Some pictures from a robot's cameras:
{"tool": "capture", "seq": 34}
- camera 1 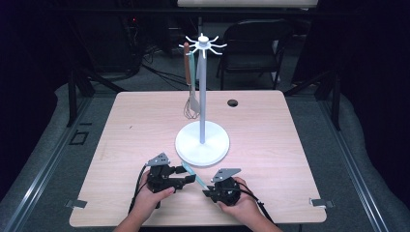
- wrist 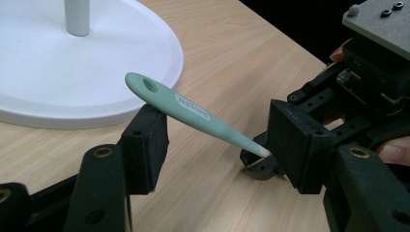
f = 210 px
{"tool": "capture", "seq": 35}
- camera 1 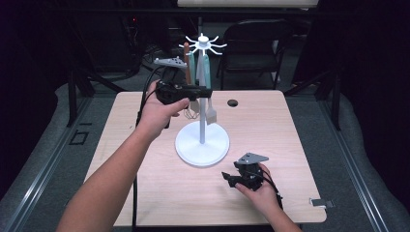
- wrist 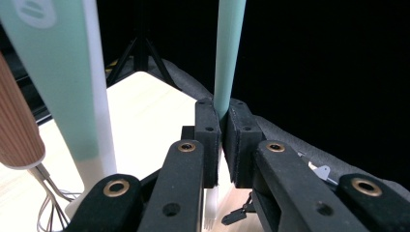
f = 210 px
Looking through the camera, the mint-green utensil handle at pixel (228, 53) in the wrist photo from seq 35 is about eighty-two millimetres away.
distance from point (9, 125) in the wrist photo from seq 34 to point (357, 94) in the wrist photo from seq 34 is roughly two hundred forty-one millimetres
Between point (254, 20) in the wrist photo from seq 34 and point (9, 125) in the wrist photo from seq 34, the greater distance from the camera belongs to point (254, 20) in the wrist photo from seq 34.
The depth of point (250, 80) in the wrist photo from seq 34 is two hundred eighty-five millimetres.
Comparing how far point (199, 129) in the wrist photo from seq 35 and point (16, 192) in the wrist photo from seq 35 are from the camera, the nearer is point (199, 129) in the wrist photo from seq 35.
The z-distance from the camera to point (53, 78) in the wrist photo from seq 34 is one hundred fifty-six millimetres.
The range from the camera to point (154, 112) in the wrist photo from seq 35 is five hundred forty-eight millimetres.
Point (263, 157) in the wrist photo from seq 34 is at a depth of one hundred seventy-one millimetres.
